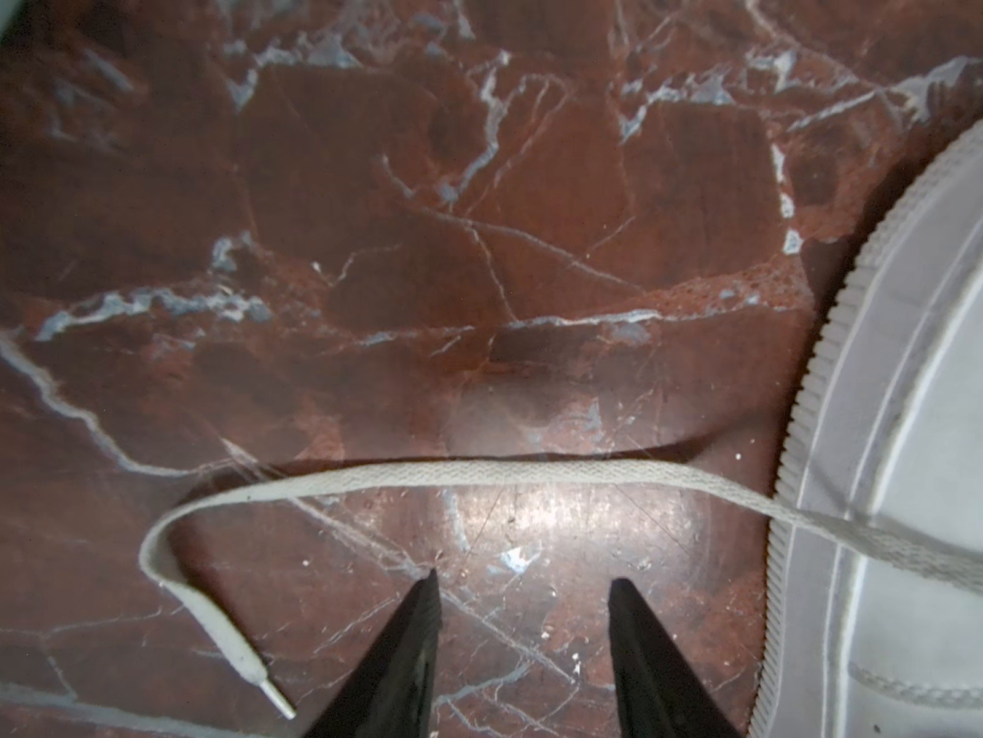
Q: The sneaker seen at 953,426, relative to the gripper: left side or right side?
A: right
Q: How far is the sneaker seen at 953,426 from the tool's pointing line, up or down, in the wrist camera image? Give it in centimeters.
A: 3.3 up
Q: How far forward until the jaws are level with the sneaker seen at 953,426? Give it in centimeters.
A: 1.7
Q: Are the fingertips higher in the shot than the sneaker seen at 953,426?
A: no
